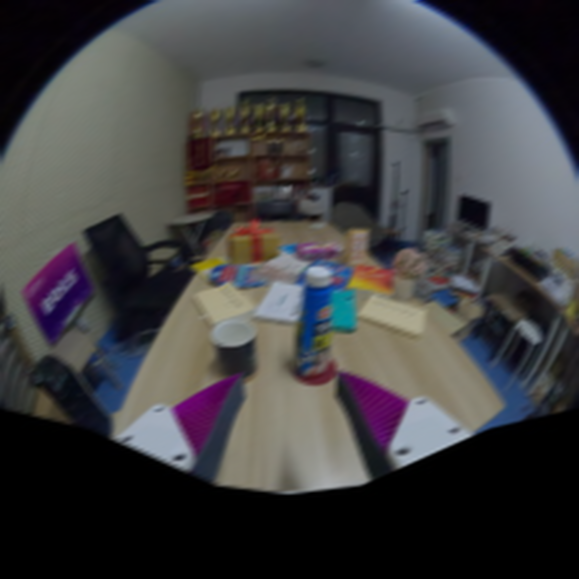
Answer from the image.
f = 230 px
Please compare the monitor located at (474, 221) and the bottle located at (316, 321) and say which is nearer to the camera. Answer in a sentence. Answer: In this photo, of the monitor located at (474, 221) and the bottle located at (316, 321), the one closer to the camera is the bottle.
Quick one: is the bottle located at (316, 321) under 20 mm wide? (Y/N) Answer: N.
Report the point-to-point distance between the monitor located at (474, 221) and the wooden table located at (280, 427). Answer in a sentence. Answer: The distance separating the monitor located at (474, 221) and the wooden table located at (280, 427) is roughly 2966 mm.
